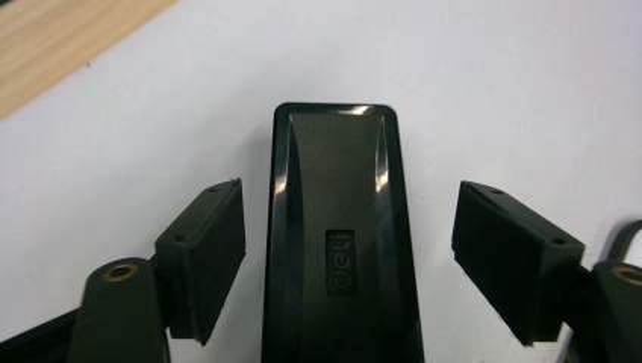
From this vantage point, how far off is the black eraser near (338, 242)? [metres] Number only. 0.112
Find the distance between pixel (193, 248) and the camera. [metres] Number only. 0.065
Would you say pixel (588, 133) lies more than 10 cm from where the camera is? yes
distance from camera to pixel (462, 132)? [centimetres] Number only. 16.6
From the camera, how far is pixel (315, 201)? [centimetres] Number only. 11.7
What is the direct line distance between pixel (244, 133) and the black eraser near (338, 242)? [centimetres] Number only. 7.7
